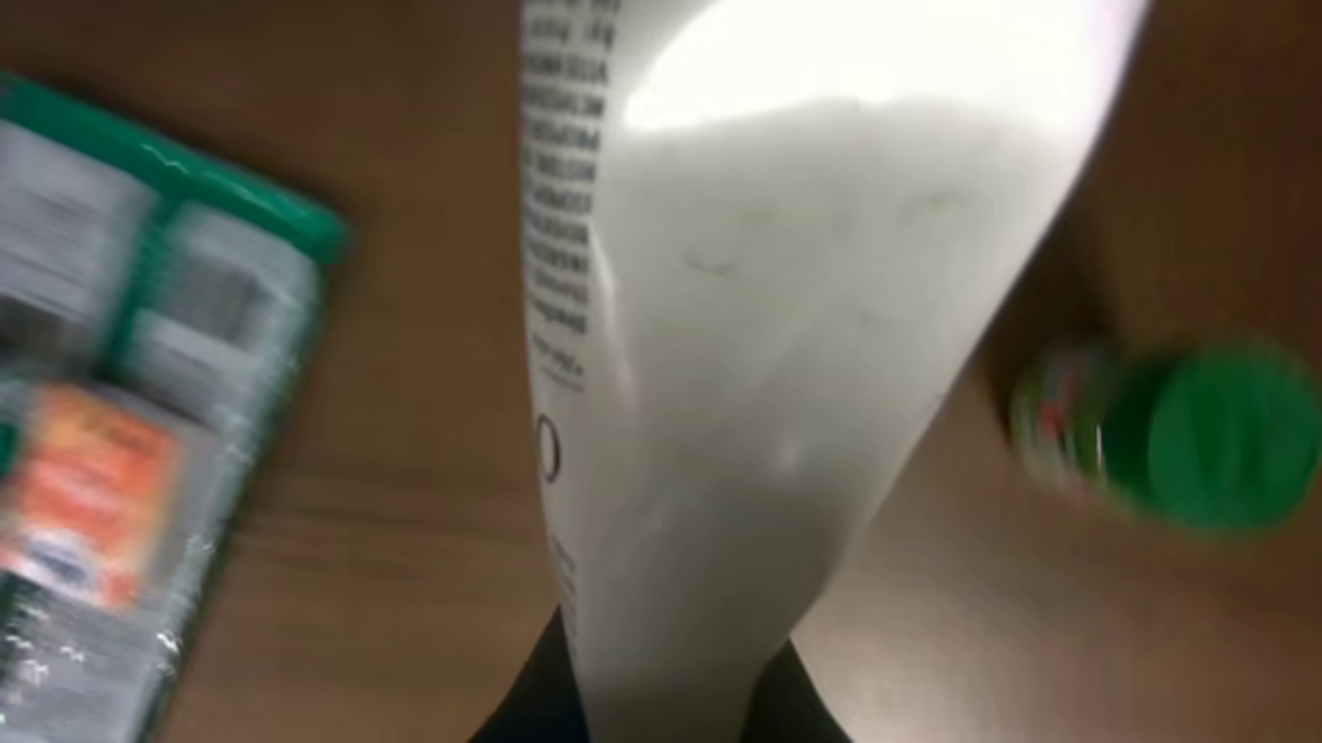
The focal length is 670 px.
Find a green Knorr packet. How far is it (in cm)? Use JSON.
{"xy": [168, 254], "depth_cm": 26.8}
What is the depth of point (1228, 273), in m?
0.32
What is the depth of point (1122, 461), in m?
0.25
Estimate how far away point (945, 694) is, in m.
0.32
